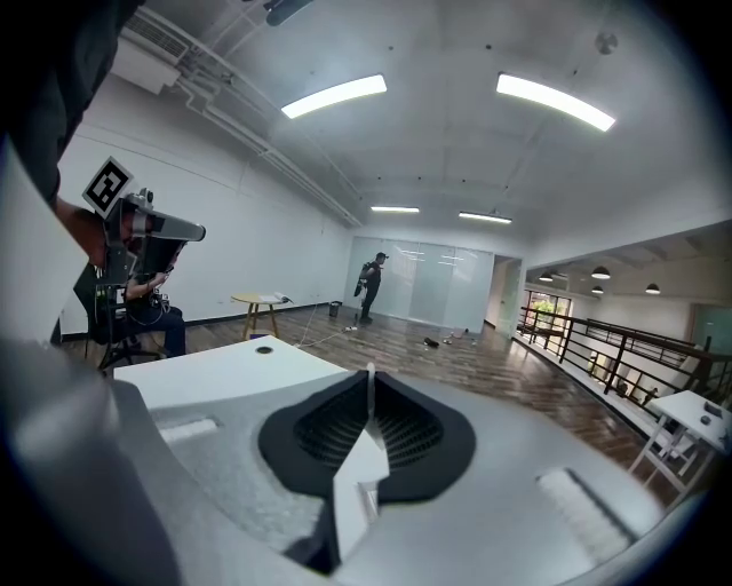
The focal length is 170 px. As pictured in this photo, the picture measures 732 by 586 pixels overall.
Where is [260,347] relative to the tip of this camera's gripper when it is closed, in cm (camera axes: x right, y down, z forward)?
(-39.9, 14.5, 43.8)

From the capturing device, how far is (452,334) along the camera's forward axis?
3757 mm

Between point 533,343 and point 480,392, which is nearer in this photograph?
point 480,392

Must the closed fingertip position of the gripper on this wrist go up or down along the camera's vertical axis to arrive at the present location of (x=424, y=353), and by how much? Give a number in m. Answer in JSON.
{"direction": "down", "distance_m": 0.908}

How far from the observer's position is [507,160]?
2220 millimetres

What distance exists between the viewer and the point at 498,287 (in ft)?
16.03

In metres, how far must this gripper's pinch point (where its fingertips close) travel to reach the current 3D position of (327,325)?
3.25

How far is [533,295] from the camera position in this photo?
13.068 ft

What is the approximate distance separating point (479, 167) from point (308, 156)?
11.211 feet

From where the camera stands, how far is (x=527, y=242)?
3.73 m

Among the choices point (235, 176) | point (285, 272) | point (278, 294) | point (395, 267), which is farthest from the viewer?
point (395, 267)

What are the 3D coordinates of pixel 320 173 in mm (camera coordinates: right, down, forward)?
(-1182, -2647, 3372)

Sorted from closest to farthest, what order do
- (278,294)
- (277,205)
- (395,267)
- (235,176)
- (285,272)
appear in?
1. (278,294)
2. (235,176)
3. (277,205)
4. (285,272)
5. (395,267)

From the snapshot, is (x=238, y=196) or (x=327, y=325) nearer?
(x=238, y=196)

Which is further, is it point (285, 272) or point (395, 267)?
point (395, 267)

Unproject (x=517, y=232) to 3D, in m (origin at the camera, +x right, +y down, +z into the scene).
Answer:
(3.895, -1.601, 3.813)

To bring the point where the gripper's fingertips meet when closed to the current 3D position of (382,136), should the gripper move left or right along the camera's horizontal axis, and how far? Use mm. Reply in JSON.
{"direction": "right", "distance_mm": 159}

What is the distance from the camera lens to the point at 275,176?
99.79 inches

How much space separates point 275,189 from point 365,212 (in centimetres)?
298.7

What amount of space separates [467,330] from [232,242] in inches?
211.61

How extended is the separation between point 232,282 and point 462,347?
162.95 inches

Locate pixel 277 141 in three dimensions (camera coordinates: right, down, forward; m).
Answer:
(-1.649, -2.576, 2.206)

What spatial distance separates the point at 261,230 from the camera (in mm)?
2590

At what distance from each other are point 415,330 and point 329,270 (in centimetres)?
268.9

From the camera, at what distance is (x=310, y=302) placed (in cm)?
411.8

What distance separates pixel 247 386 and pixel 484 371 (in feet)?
8.79

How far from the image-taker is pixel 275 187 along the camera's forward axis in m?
2.60
